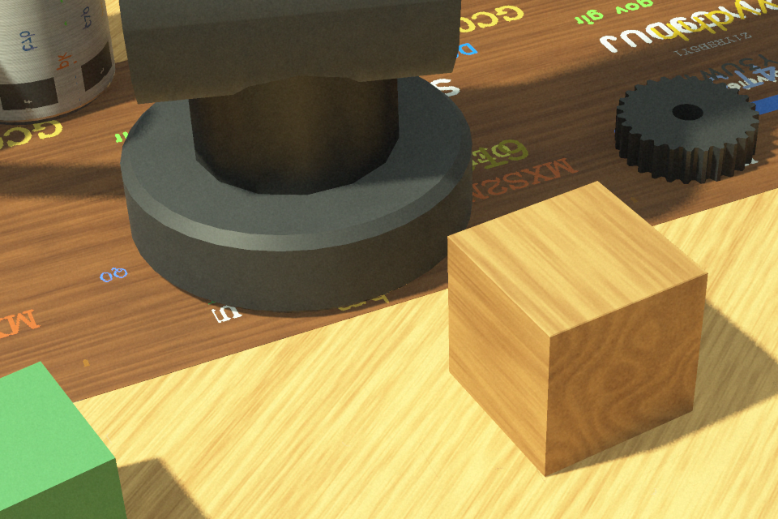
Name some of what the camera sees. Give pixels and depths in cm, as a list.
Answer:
- cube [574, 324]: 47.7 cm

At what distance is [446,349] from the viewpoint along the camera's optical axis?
1.836ft

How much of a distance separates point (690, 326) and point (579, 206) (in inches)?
2.13

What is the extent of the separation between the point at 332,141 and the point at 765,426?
17.8 centimetres

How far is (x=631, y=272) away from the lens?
496 mm

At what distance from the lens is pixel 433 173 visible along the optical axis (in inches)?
23.00

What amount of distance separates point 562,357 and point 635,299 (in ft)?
0.094

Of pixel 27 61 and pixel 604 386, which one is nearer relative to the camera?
pixel 604 386

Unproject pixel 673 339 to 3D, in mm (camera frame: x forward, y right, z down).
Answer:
(504, 90, 25)

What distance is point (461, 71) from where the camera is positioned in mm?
708

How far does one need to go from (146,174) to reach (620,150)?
0.633 feet

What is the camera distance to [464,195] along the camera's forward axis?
598mm

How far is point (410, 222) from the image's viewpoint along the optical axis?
1.864 feet

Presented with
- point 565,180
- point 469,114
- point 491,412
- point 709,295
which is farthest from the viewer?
point 469,114

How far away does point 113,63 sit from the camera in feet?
2.311

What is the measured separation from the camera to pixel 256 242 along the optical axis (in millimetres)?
558

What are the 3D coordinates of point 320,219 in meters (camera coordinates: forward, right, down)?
(0.564, -0.024, -0.014)

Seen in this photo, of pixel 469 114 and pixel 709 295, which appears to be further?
pixel 469 114
